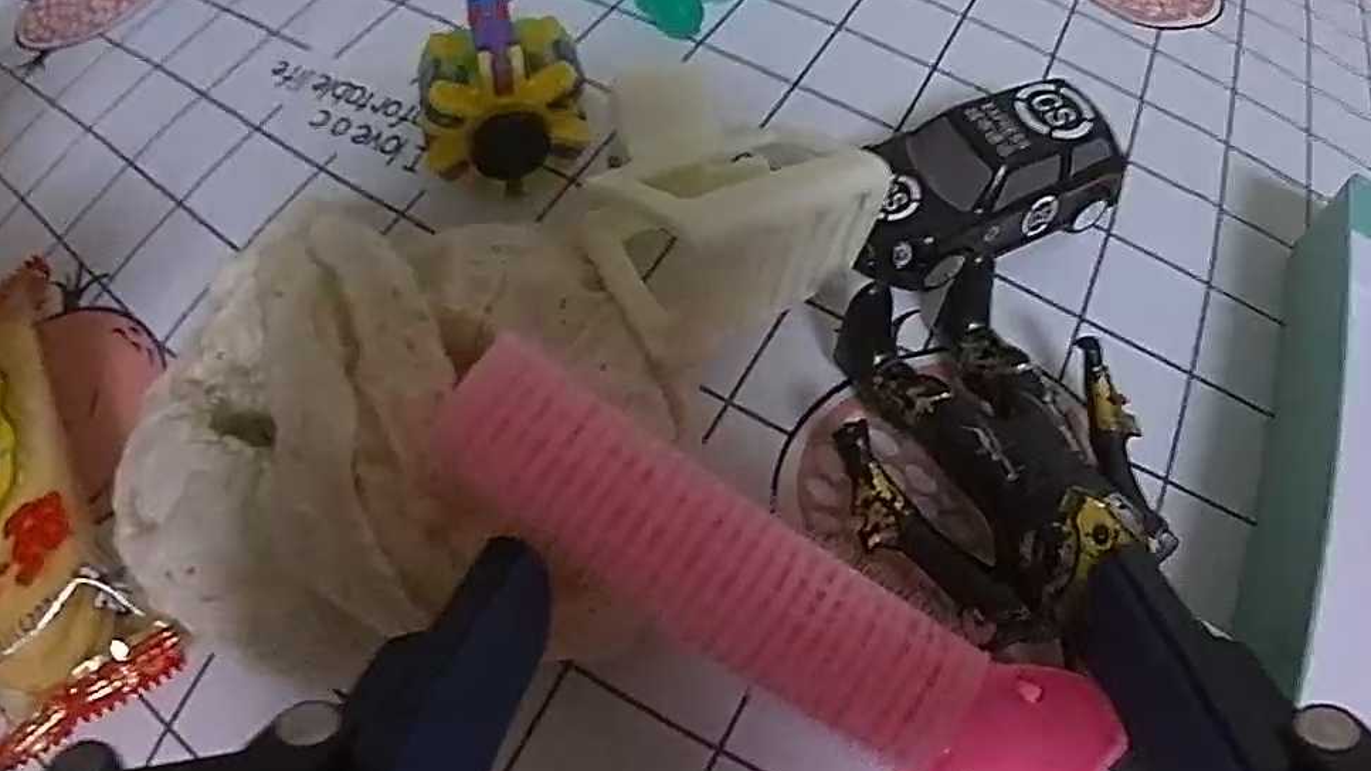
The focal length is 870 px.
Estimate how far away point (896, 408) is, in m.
0.154
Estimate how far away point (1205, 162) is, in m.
0.229
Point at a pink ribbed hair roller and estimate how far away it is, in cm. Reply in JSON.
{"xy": [1001, 746], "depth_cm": 10.8}
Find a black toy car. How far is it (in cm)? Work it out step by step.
Pixel: (1001, 170)
Endpoints: (949, 110), (1004, 249)
Size in the image = sqrt((1004 - 949)^2 + (249 - 110)^2) = 149 px
Real size: about 3.3 cm
Depth = focal length * real size / size in the image = 870 * 3.3 / 149 = 19.3 cm
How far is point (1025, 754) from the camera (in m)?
0.108
